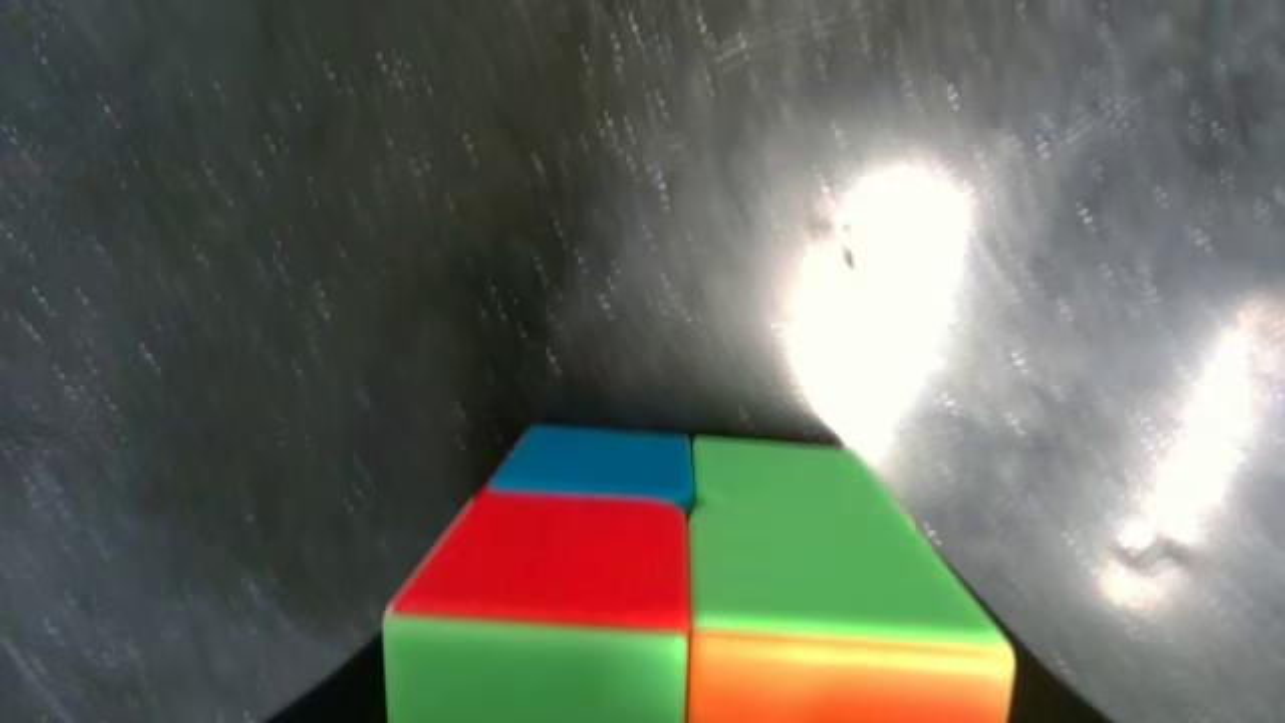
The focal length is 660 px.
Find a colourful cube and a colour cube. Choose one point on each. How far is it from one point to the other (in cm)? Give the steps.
Colourful cube: at (569, 460), depth: about 9.2 cm
Colour cube: at (599, 609), depth: about 6.2 cm
Gap in the image plane: about 1.1 cm
Depth gap = 9.2 - 6.2 = 3.0 cm
Straight-line distance = sqrt(gap in the image plane^2 + depth gap^2) = sqrt(1.1^2 + 3.0^2) = 3.2 cm
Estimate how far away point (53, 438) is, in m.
0.105
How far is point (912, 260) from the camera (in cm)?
9.9
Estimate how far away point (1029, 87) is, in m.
0.094
